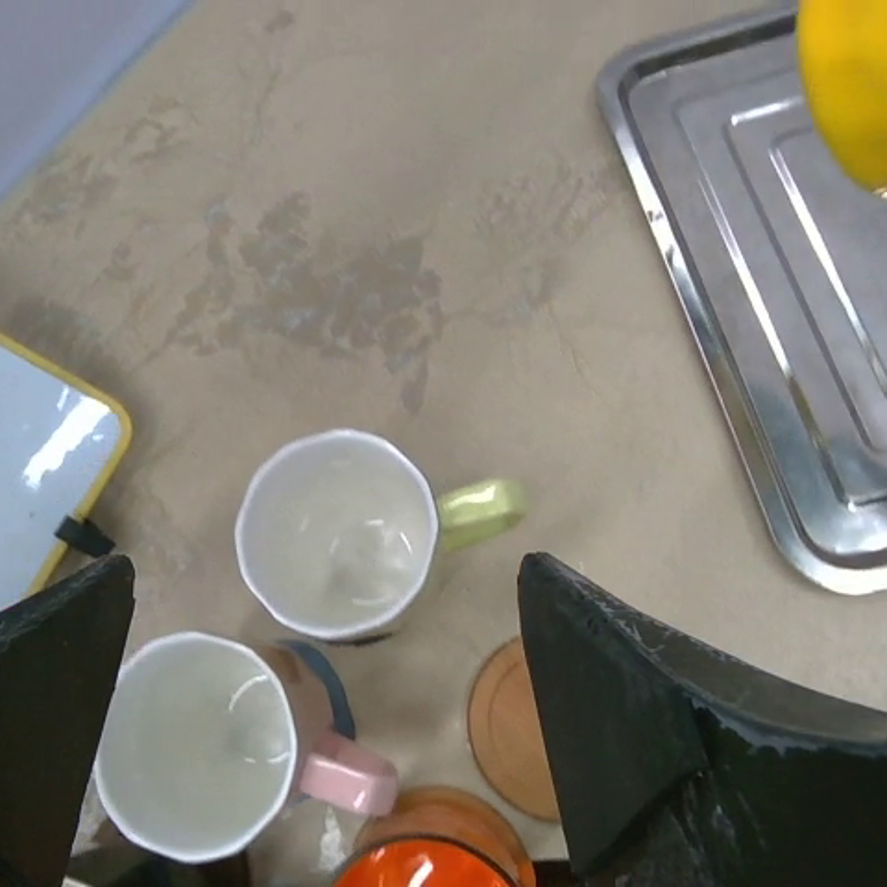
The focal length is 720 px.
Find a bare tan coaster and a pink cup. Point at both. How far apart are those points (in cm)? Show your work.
Bare tan coaster: at (507, 703), depth ≈ 36.0 cm
Pink cup: at (198, 745), depth ≈ 34.4 cm
Difference across the image ≈ 15.2 cm
Depth difference = 36.0 − 34.4 = 1.6 cm
Distance = √(difference across the image² + depth difference²) = √(15.2² + 1.6²) = 15.3 cm
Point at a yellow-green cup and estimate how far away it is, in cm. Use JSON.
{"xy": [333, 536], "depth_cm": 37.6}
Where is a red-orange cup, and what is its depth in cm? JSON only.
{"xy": [438, 860], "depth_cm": 26.8}
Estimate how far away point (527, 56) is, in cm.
47.3
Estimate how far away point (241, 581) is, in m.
0.406
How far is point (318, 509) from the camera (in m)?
0.341
